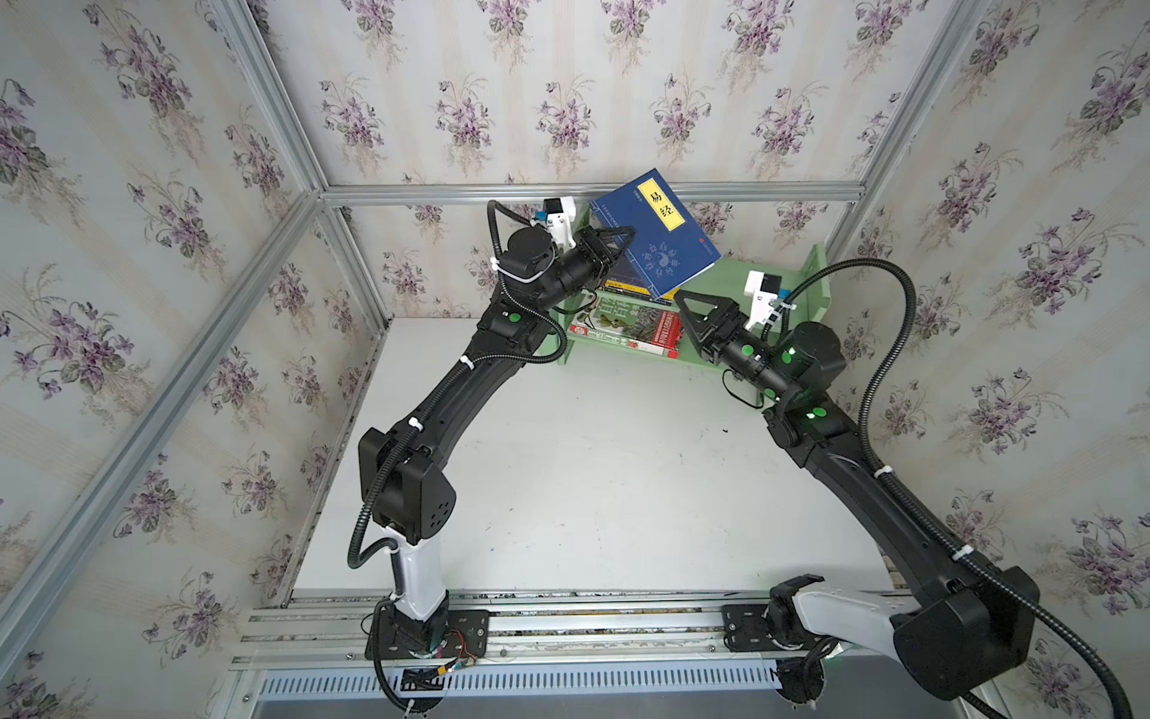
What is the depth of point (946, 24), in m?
0.767
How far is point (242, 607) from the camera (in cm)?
74.1
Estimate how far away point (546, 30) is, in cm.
81.0
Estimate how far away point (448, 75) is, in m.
0.859
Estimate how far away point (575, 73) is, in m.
0.857
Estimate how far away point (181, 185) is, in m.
0.647
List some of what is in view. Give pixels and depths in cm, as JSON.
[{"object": "white slotted cable duct", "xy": [614, 680], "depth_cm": 70.7}]
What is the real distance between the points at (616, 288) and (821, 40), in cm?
58.6
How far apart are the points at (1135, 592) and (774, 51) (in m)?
0.966
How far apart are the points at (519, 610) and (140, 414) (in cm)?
63.1
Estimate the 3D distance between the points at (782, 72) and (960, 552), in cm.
86.0
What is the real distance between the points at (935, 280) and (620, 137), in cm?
68.2
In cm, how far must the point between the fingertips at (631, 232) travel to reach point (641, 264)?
5.7
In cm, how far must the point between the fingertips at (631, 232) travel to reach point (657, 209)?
6.1
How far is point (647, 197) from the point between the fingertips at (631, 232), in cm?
7.1
